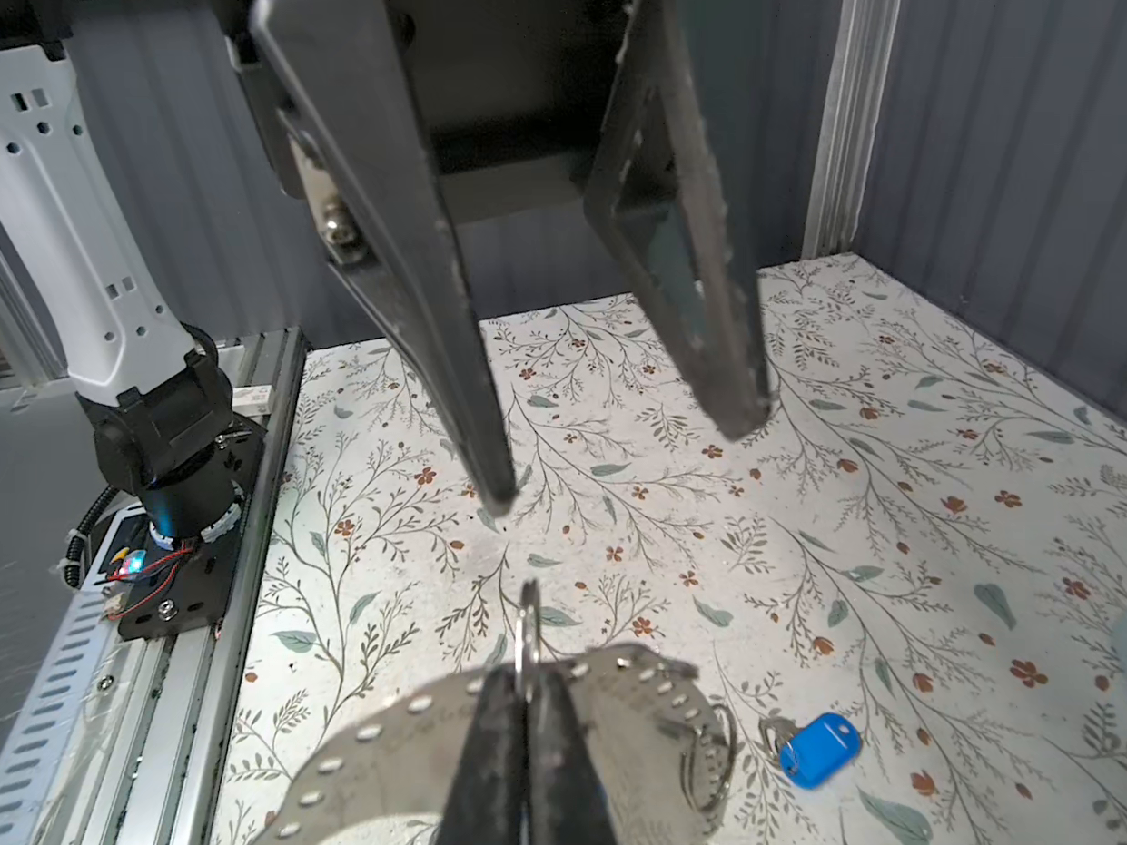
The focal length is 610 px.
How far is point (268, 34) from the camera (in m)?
0.091
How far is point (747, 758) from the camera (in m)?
0.332
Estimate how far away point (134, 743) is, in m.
0.367
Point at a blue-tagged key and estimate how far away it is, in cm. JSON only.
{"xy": [829, 741], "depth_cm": 33.0}
